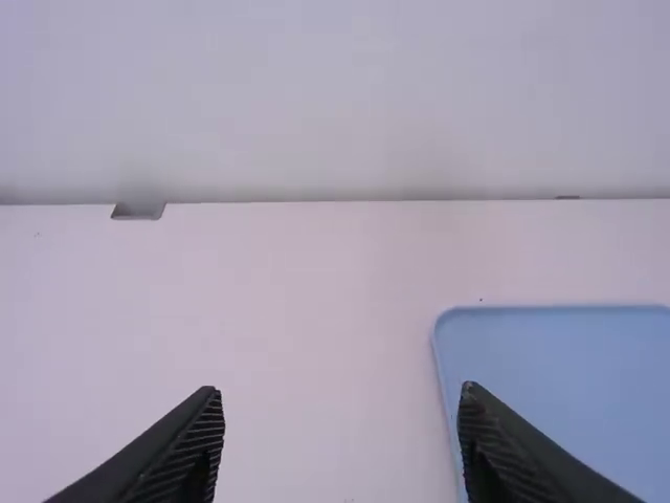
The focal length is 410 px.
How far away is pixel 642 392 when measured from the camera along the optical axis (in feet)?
1.200

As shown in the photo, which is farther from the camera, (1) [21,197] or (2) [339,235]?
(1) [21,197]

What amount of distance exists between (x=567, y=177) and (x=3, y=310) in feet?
2.257

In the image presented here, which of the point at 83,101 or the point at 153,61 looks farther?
the point at 83,101

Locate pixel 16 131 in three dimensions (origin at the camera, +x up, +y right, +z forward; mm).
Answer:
(150, -385, 489)

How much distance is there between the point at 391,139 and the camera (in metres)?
0.504

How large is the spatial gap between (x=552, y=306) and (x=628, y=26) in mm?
291

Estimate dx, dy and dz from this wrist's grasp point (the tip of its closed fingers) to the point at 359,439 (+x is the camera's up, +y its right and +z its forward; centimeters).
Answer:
(-11.8, 1.9, 24.7)

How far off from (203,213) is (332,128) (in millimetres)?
197

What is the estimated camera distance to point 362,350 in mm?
398

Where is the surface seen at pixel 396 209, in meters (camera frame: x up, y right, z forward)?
(0.062, 0.078, 0.538)

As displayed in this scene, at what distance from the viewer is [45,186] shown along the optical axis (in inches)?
21.52

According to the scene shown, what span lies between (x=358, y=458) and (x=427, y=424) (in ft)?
0.216

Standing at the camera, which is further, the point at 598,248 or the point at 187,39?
the point at 598,248

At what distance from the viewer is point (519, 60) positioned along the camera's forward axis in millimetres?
432

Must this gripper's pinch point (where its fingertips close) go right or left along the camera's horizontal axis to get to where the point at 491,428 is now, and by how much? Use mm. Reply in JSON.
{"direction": "right", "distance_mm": 28}

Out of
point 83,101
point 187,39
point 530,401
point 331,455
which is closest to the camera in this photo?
point 331,455

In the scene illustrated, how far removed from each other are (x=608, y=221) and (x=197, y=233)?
0.522 metres

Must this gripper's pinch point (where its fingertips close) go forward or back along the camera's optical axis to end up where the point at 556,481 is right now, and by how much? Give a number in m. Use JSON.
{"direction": "back", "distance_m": 0.040}

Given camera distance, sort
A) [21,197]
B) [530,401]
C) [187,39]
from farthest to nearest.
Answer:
1. [21,197]
2. [187,39]
3. [530,401]

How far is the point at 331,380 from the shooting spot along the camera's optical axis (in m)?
0.377

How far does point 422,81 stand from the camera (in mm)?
450

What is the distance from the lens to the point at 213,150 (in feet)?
1.678

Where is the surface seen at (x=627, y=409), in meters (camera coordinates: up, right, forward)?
(-0.134, 0.255, 0.356)

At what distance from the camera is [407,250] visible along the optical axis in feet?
1.599

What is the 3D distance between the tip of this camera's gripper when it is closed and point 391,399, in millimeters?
289
